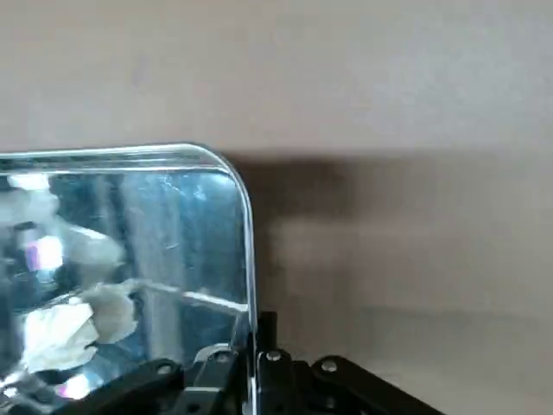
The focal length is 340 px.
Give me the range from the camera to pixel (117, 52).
180 mm

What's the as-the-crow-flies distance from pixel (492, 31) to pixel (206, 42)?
123 mm

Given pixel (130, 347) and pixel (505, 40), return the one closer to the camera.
pixel (505, 40)

